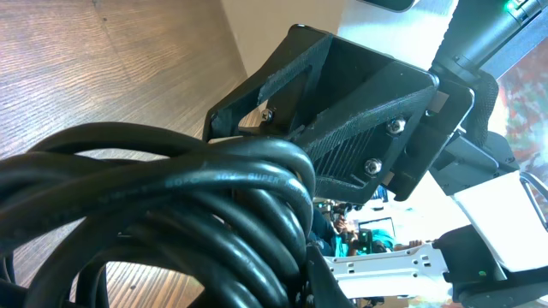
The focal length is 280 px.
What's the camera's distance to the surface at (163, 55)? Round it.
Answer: 44cm
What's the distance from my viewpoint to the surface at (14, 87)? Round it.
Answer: 23cm
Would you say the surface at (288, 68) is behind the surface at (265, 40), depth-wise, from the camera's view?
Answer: no
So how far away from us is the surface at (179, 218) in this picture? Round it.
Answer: 7cm
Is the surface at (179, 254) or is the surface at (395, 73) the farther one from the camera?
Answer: the surface at (395, 73)
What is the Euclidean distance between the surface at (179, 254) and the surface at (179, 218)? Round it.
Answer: 1cm
